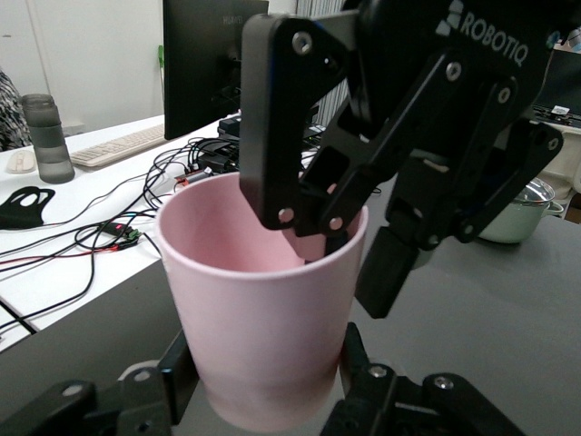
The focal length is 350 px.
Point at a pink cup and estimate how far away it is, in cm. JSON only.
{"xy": [265, 315], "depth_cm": 9.1}
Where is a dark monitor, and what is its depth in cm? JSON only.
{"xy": [202, 29], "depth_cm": 83.4}
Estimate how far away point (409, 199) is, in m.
0.16
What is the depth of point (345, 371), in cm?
13.2
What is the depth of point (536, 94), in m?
0.13
